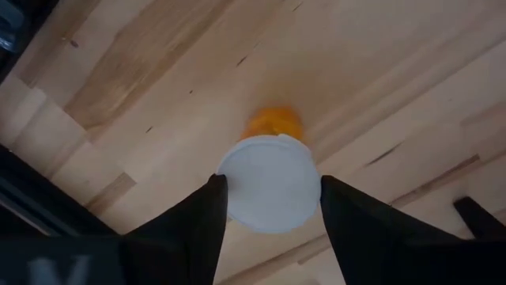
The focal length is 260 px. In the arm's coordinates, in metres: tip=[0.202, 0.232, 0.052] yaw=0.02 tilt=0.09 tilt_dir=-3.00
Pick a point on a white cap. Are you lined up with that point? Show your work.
White cap: pixel (269, 192)
Where the gripper would land: (278, 189)
Gap right in the picture ≈ -0.004 m
Gap up in the picture ≈ 0.002 m
Picture right, in the arm's axes = (cos(yaw), sin(yaw)) = (cos(0.02), sin(0.02)) = (1.000, 0.020)
Picture up, in the arm's axes = (-sin(yaw), cos(yaw)) = (-0.020, 1.000)
Move = gap right × picture right + gap up × picture up = -0.004 × (1.000, 0.020) + 0.002 × (-0.020, 1.000) = (-0.004, 0.002) m
Goal = tip + move = (0.202, 0.232) + (-0.004, 0.002) = (0.198, 0.234) m
Distance to move = √((-0.004)² + 0.002²) = 0.004 m
Lined up (within 0.02 m)? 0.004 < 0.02, so yes
